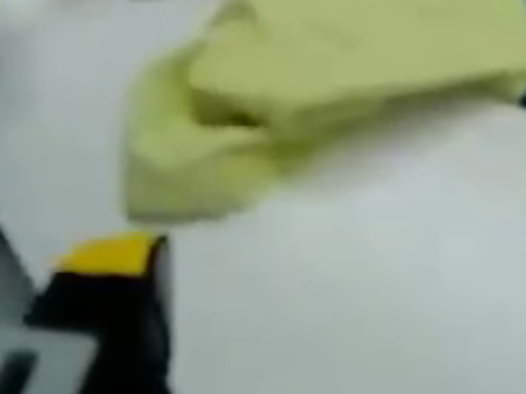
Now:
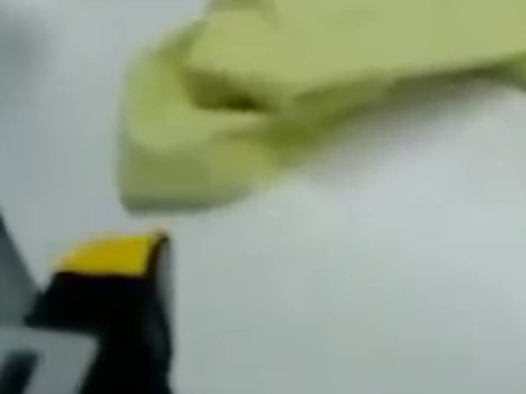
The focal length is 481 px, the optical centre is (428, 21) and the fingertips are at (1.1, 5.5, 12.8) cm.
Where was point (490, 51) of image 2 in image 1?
[476, 67]
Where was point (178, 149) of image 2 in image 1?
[182, 165]
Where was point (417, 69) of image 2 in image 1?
[407, 86]
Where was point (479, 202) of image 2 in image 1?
[468, 211]
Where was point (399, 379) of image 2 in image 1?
[396, 378]
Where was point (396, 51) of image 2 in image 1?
[388, 69]
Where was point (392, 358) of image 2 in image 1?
[389, 359]
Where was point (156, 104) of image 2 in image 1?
[159, 120]
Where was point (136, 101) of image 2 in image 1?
[139, 118]
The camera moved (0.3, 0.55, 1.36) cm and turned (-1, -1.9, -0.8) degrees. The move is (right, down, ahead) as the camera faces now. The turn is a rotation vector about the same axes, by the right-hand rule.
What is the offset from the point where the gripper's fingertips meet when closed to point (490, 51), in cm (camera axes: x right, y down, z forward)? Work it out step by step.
In image 1: (476, 67)
Lens distortion: small
Without the rotation = (476, 67) rotated by (1, 1.9, 0.8) degrees = (491, 59)
Disparity in y = 59 − 51 = 8 px, too small to triangulate
Depth ≈ 26.5 cm
Right of the camera = (x − centre x) × depth ÷ focal length = (490 − 428) × 26.5 ÷ 481 = 3.4 cm
Down from the camera = (y − centre y) × depth ÷ focal length = (51 − 21) × 26.5 ÷ 481 = 1.7 cm
From the fingertips = (right, down, depth) − fingertips = (3.4, 1.7, 26.5) − (1.1, 5.5, 12.8) = (2.3, -3.8, 13.7) cm
Is that point where the fingertips would close? no
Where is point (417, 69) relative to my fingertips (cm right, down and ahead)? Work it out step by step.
In image 1: (407, 86)
Lens distortion: small
Without the rotation = (407, 86) rotated by (1, 1.9, 0.8) degrees = (422, 77)
Disparity in y = 77 − 69 = 8 px, too small to triangulate
Depth ≈ 25.2 cm
Right of the camera = (x − centre x) × depth ÷ focal length = (417 − 428) × 25.2 ÷ 481 = -0.6 cm
Down from the camera = (y − centre y) × depth ÷ focal length = (69 − 21) × 25.2 ÷ 481 = 2.5 cm
From the fingertips = (right, down, depth) − fingertips = (-0.6, 2.5, 25.2) − (1.1, 5.5, 12.8) = (-1.7, -3.0, 12.4) cm
Is that point where the fingertips would close? no
